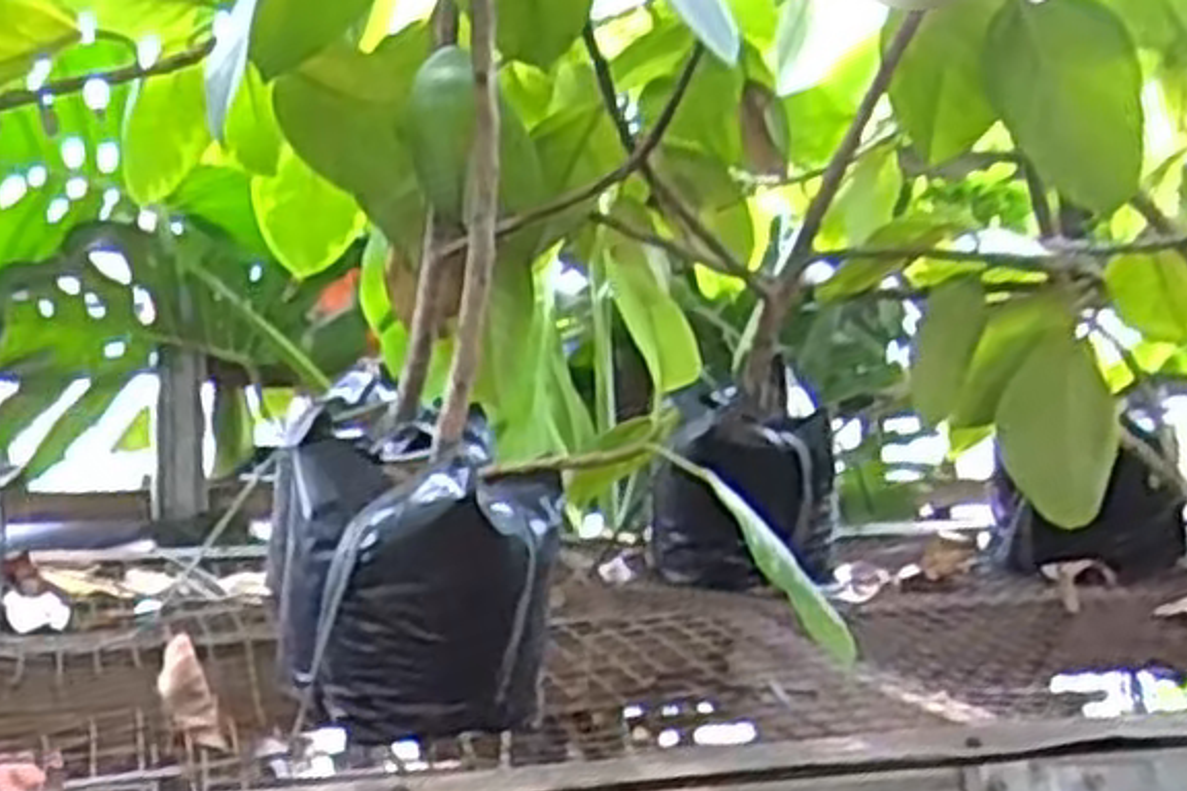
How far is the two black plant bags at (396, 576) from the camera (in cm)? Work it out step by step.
Edge pixels: (374, 362), (374, 745)
True size ≈ 22.4 cm
Apparent size = 745 - 362 = 383 px
Focal length ≈ 1360 px
Distance = focal length × true size / apparent size = 1360 × 22.4 / 383 = 79.5 cm
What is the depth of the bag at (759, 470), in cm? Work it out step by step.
Edge pixels: (781, 357), (664, 581)
True size ≈ 23.4 cm
Apparent size = √((781 - 664)² + (581 - 357)²) = 253 px
Distance = focal length × true size / apparent size = 1360 × 23.4 / 253 = 125.8 cm
